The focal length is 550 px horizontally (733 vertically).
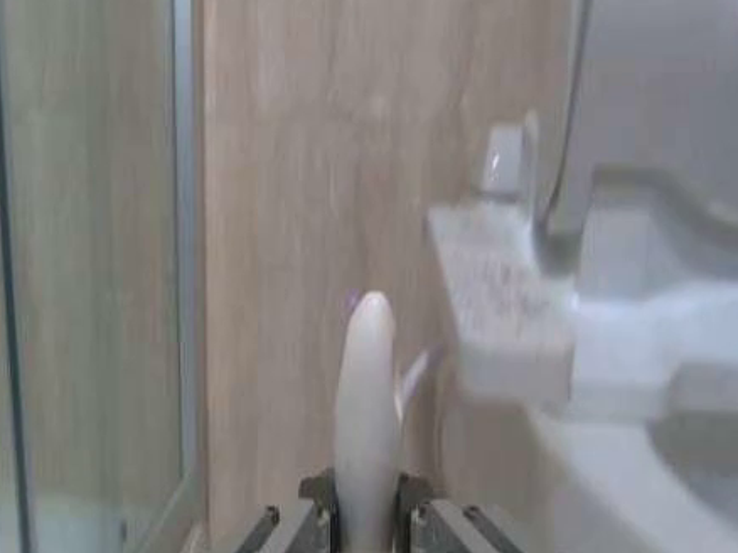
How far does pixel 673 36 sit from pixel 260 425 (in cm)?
56.3

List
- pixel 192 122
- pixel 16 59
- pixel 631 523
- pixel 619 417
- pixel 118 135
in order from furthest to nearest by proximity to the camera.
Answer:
1. pixel 192 122
2. pixel 118 135
3. pixel 16 59
4. pixel 619 417
5. pixel 631 523

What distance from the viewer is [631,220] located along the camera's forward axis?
1.313ft

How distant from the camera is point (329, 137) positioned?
0.728m

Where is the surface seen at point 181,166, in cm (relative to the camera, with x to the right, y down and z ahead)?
(-25.3, -11.0, 72.4)

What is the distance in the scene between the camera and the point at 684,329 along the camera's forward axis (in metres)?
0.383

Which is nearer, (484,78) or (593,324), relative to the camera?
(593,324)

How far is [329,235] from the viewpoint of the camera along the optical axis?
0.729 meters

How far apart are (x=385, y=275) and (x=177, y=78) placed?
0.331 meters

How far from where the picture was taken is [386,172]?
730mm

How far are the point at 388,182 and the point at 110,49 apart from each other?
34.6cm

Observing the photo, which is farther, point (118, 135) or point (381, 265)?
point (381, 265)

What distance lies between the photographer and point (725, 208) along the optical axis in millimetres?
399

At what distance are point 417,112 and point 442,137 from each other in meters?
0.041

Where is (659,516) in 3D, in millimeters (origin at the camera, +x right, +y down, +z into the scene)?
(142, 89, 271)

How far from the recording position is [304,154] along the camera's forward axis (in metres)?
0.727

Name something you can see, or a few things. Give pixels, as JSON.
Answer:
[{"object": "toilet brush", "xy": [369, 393]}]

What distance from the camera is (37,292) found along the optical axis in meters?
0.472
